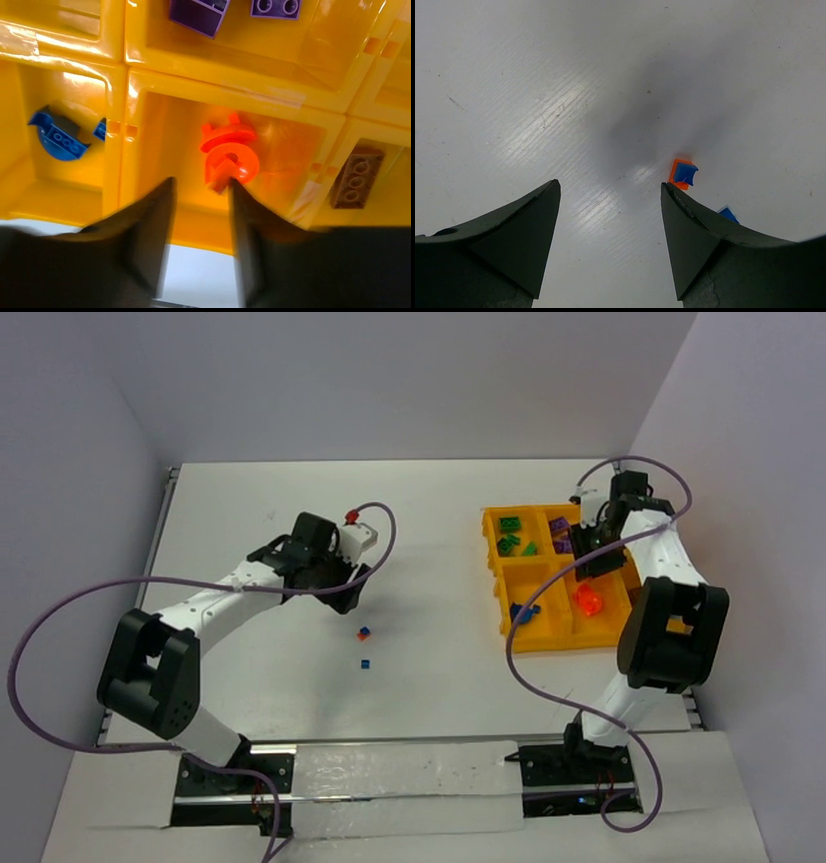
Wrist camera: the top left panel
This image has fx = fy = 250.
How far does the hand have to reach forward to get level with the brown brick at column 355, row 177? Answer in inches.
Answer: 2.0 inches.
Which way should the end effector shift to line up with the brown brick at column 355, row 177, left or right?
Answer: Hmm, right.
